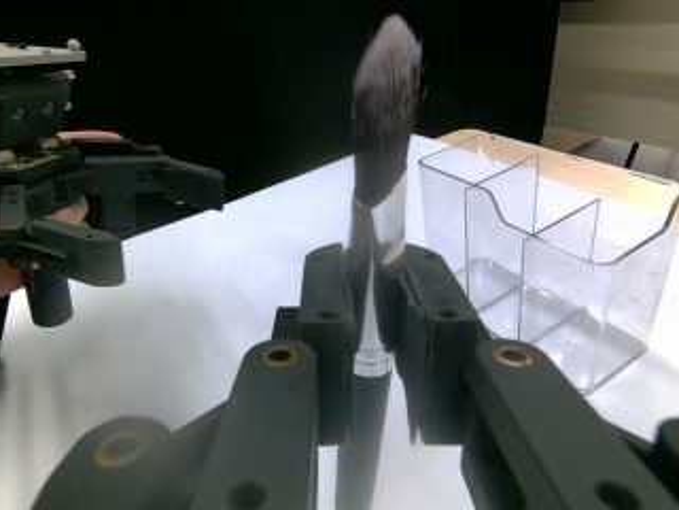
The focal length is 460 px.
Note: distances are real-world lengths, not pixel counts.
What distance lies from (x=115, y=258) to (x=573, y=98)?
168.9cm

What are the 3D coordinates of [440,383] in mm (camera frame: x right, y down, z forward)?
(17, 21, 77)

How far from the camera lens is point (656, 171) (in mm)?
1739

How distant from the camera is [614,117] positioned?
57.24 inches

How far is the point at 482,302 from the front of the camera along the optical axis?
284 millimetres

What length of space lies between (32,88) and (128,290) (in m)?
0.22

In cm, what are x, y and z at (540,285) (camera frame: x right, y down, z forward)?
(10.1, 1.5, 23.3)

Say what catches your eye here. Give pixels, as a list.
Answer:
- makeup brush (370, 256)

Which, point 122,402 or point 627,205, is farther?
point 122,402

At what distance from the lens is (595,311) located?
21.3cm

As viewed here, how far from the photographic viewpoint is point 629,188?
235mm

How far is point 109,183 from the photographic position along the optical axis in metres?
0.26

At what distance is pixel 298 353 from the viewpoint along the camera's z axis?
2.71 inches

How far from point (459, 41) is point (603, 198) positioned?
0.91 meters

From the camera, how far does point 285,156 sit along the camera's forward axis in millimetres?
874

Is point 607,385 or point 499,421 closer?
point 499,421

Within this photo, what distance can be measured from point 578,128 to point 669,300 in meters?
1.49

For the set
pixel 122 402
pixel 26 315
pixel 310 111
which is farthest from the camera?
pixel 310 111
